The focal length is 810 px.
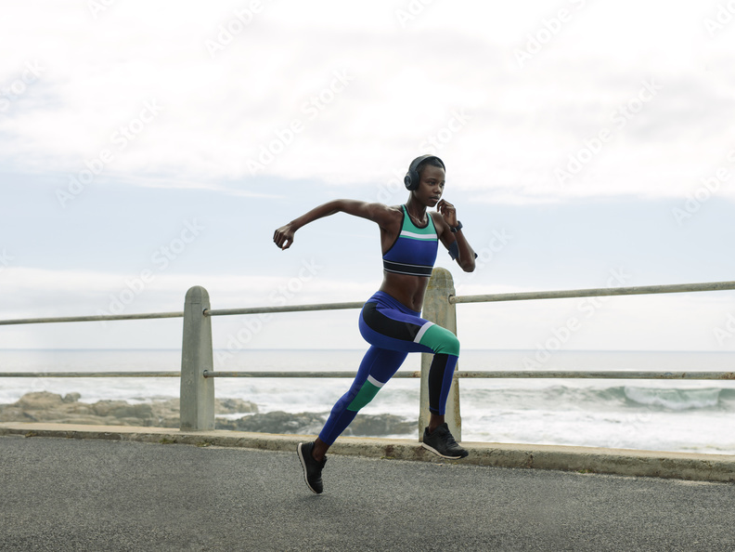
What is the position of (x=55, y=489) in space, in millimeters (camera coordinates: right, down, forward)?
(-1833, 1250, 4719)

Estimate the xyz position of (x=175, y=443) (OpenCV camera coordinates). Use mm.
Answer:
(-1702, 1488, 7159)

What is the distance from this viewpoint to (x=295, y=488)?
15.6 feet

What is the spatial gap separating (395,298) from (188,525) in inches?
62.1

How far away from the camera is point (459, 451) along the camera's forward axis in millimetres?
4059

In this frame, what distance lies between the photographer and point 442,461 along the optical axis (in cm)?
587

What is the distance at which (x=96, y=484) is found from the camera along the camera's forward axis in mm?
4871

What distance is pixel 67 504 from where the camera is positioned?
4235mm

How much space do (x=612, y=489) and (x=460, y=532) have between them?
1.58 meters

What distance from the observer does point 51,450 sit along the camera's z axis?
662cm

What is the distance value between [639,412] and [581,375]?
26.5 meters

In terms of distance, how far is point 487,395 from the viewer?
33560 millimetres

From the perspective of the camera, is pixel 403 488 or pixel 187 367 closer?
pixel 403 488

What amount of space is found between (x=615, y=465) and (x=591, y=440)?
64.9 feet

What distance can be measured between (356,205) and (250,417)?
21718 millimetres

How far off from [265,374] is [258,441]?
61 centimetres

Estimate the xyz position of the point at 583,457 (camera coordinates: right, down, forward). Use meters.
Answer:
(1.44, 1.21, 5.44)

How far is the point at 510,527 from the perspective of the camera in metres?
3.66

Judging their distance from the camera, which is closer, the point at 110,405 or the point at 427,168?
the point at 427,168

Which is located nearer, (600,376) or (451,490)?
(451,490)

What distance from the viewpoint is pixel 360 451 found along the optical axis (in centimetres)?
627

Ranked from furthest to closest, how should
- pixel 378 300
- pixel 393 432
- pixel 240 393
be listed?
pixel 240 393
pixel 393 432
pixel 378 300

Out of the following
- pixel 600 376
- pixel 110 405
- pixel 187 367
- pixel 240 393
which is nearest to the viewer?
pixel 600 376
